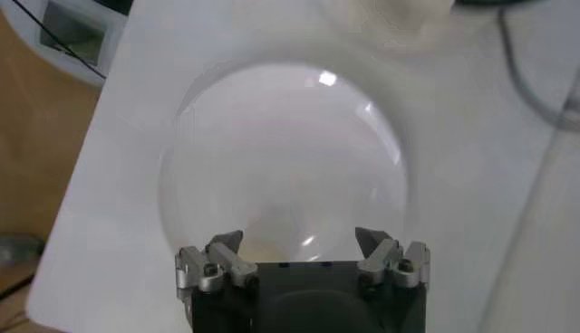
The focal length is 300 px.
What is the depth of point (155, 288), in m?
0.391
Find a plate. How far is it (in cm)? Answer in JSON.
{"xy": [282, 163], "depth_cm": 39.6}
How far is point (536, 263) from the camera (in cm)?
44.0
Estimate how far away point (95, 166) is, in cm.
37.6
